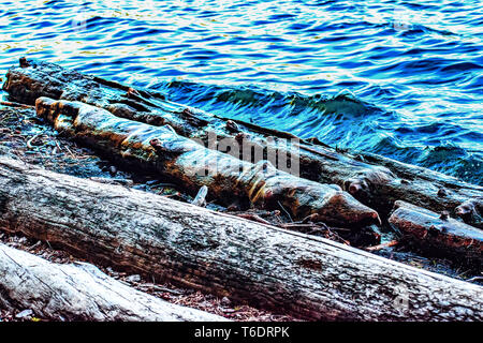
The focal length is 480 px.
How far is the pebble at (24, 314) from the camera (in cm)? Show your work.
Edge pixels: (15, 314), (33, 314)
Actual span ≈ 9.9 cm
Span in pixels = 33 − 15 = 18 px
Distance = focal length × actual span ÷ span in pixels = 480 × 9.9 ÷ 18 = 264.0 cm
